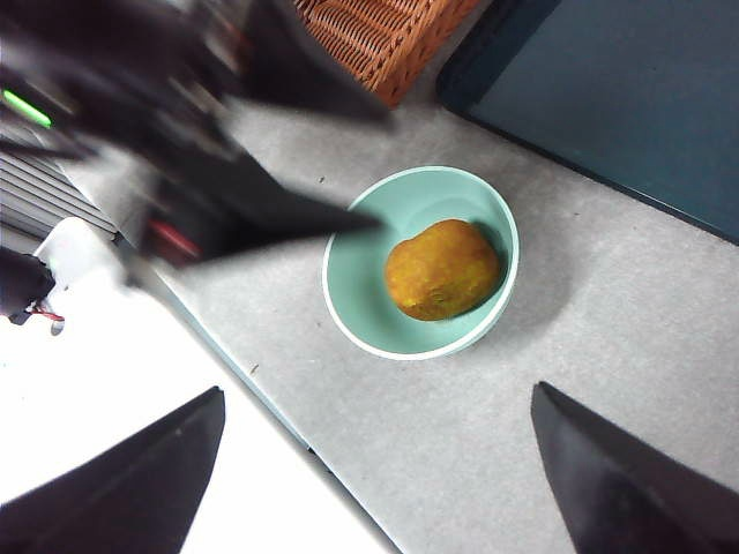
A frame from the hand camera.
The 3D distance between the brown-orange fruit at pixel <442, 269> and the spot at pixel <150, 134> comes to 17.6 cm.
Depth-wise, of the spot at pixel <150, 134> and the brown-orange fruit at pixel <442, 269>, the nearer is the spot at pixel <150, 134>.
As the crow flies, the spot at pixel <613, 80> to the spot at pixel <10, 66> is 33.2 cm.
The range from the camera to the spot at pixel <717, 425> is 26.4 cm.
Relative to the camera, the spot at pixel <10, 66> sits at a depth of 16.0 cm.
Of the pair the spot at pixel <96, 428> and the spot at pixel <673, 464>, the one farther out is the spot at pixel <96, 428>.
